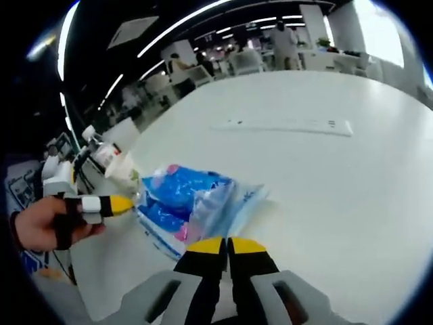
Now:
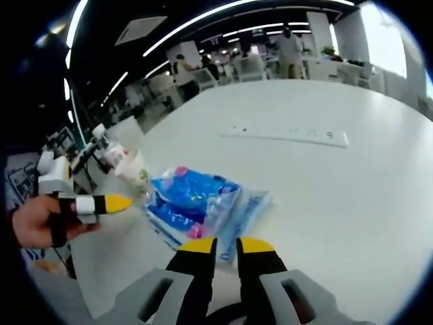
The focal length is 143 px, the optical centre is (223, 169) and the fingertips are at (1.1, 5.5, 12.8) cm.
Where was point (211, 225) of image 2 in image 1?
[200, 224]
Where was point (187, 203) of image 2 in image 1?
[175, 201]
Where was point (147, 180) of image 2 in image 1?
[138, 180]
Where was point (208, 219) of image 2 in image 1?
[194, 217]
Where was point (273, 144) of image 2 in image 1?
[271, 135]
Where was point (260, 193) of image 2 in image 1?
[255, 188]
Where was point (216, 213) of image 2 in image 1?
[204, 210]
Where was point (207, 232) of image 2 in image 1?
[196, 232]
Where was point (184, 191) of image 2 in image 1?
[174, 189]
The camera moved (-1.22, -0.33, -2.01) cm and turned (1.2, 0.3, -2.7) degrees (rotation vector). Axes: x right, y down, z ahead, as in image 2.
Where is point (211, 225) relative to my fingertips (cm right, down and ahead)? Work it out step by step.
Match in image 1: (200, 224)
Lens distortion: small
Without the rotation = (200, 224) rotated by (-1.2, -0.3, 2.7) degrees = (196, 226)
Parallax in x = 196 - 211 = -15 px
Pixels from centre = 196 - 223 = -27 px
Depth = (focal length * move right - pixels from centre * move ahead) / parallax = (143 * (-1.22) - (-27) * (-2.01)) / (-15) = (-174.46 - 54.27) / (-15) = -228.73 / (-15) = 15.2 cm
Right of the camera: about -1.3 cm
Down from the camera: about 6.3 cm
From the fingertips = (right, down, depth) - fingertips = (-1.3, 6.3, 15.2) - (1.1, 5.5, 12.8) = (-2.4, 0.8, 2.4) cm
Between the fingers? no
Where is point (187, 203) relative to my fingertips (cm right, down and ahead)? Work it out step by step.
Match in image 1: (175, 201)
Lens distortion: small
Without the rotation = (175, 201) rotated by (-1.2, -0.3, 2.7) degrees = (172, 202)
Parallax in x = 172 - 187 = -15 px
Pixels from centre = 172 - 223 = -51 px
Depth = (focal length * move right - pixels from centre * move ahead) / parallax = (143 * (-1.22) - (-51) * (-2.01)) / (-15) = (-174.46 - 102.51) / (-15) = -276.97 / (-15) = 18.5 cm
Right of the camera: about -4.9 cm
Down from the camera: about 4.6 cm
From the fingertips = (right, down, depth) - fingertips = (-4.9, 4.6, 18.5) - (1.1, 5.5, 12.8) = (-6.0, -0.9, 5.7) cm
Between the fingers? no
